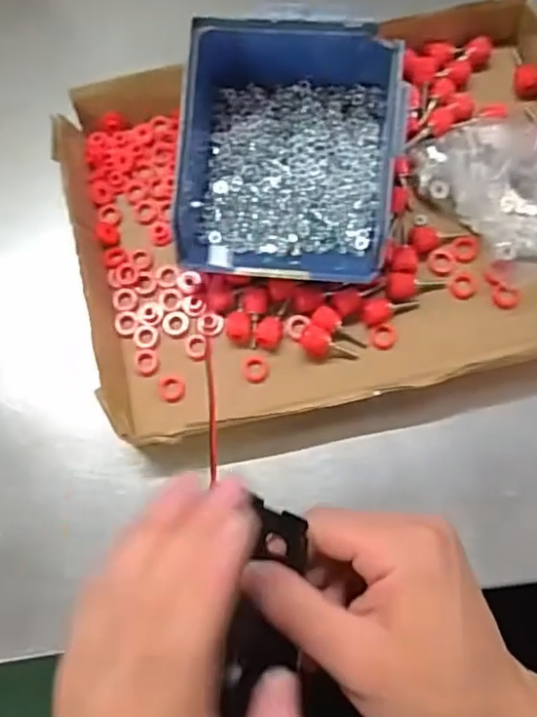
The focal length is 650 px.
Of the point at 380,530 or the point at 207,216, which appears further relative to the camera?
the point at 207,216

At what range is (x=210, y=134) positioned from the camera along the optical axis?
0.421 metres

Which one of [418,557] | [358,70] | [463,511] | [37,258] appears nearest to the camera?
[418,557]

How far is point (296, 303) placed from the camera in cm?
40.1

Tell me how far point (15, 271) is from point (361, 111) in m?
0.257

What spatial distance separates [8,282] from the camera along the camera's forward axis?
1.468 feet

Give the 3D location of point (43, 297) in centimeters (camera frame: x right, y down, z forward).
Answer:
(-15.8, -4.2, 45.0)

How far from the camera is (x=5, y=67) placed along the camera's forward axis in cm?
51.2

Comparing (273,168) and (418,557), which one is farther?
(273,168)

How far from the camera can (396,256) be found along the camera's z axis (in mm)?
402

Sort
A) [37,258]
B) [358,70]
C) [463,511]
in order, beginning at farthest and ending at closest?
[37,258] → [358,70] → [463,511]

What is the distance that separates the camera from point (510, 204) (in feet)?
1.376

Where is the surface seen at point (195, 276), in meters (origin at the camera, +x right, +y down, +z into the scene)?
(-0.047, -0.051, 0.411)

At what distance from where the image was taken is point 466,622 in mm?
258

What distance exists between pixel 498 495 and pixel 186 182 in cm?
26.0

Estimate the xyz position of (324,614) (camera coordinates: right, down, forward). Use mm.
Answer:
(23, 106, 268)

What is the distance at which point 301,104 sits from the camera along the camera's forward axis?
0.419 meters

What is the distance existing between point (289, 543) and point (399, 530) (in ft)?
0.156

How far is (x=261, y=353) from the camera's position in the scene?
0.400m

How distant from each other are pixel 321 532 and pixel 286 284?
17.2 centimetres

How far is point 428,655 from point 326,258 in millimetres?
231

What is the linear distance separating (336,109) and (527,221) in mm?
139
